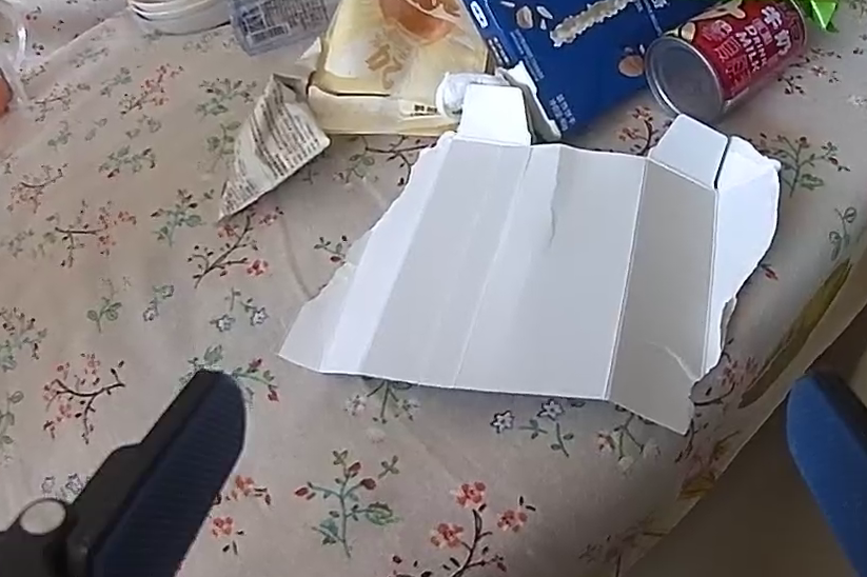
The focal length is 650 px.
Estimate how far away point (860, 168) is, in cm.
29.7
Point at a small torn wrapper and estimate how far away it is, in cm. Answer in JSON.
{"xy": [274, 148], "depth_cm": 32.1}
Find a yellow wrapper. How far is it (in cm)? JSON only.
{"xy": [395, 27], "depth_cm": 35.3}
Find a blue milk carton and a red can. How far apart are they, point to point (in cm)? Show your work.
Blue milk carton: at (564, 6), depth: about 31.1 cm
Red can: at (727, 59), depth: about 29.8 cm
Gap in the image plane: about 8.3 cm
Depth gap = 31.1 - 29.8 = 1.3 cm
Straight-line distance = sqrt(gap in the image plane^2 + depth gap^2) = sqrt(8.3^2 + 1.3^2) = 8.4 cm
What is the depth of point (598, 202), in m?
0.276
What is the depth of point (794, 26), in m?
0.322
